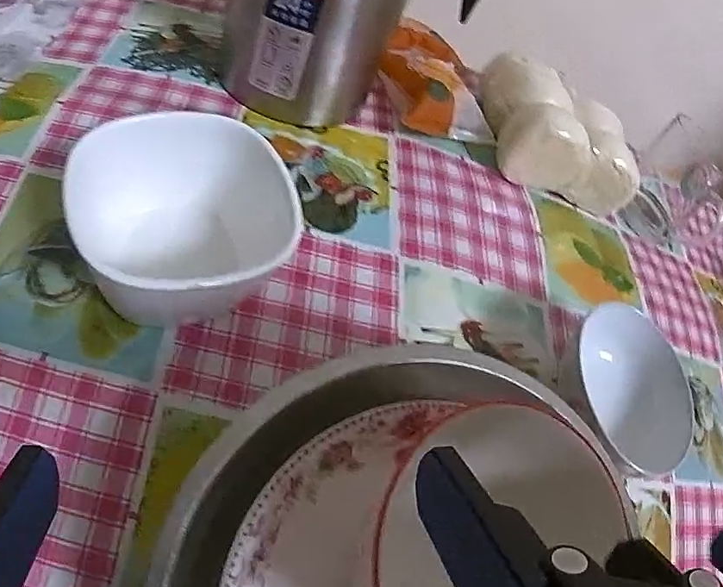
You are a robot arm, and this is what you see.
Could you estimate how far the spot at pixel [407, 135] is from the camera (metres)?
0.418 metres
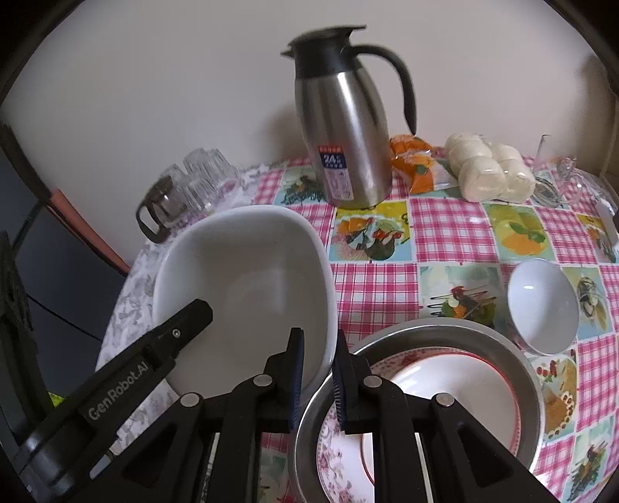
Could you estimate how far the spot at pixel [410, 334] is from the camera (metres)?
0.188 metres
